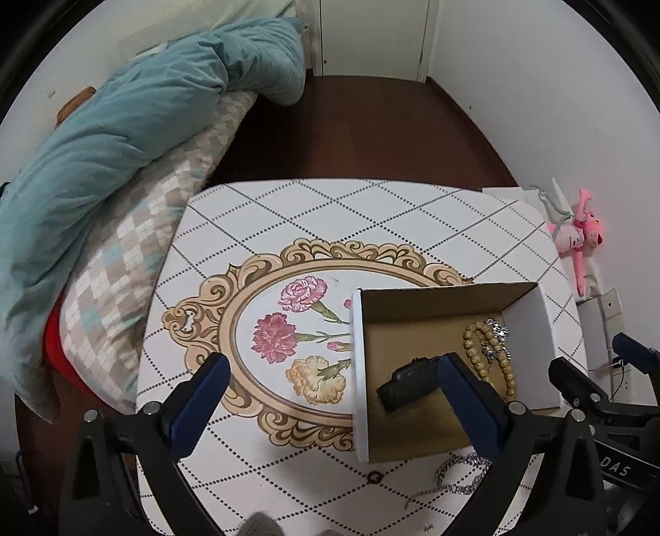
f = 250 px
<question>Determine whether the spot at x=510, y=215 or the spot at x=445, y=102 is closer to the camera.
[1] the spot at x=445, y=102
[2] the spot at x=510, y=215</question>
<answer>[2]</answer>
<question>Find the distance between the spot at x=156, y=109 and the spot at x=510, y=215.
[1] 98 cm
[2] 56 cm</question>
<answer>[2]</answer>
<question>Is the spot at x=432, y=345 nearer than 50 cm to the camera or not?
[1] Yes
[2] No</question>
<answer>[1]</answer>
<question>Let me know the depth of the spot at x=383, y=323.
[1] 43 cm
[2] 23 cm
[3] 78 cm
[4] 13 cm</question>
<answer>[2]</answer>
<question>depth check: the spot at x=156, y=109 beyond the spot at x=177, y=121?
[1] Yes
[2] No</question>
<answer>[2]</answer>
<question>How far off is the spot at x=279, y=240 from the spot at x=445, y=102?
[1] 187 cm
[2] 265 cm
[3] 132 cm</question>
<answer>[1]</answer>
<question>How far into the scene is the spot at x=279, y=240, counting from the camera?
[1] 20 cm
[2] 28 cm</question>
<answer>[2]</answer>
